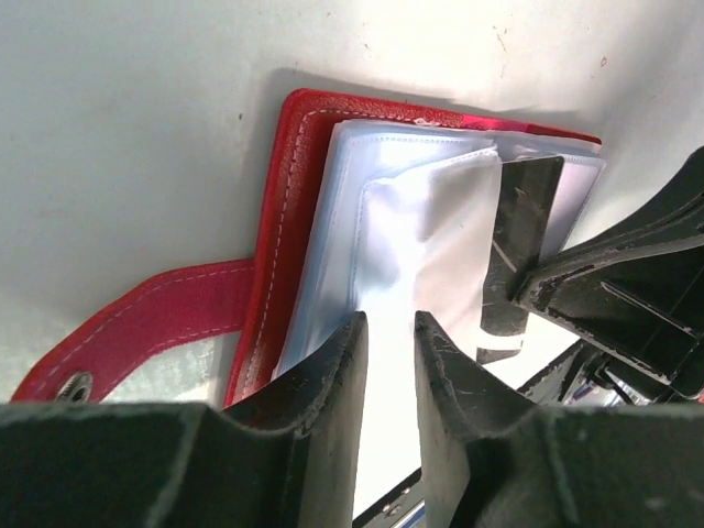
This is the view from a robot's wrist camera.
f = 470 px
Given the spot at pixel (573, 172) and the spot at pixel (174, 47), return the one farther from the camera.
The spot at pixel (573, 172) is further away.
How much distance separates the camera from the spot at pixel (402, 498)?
Roughly 0.309 metres from the viewpoint.
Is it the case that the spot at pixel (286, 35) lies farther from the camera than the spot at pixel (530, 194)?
no
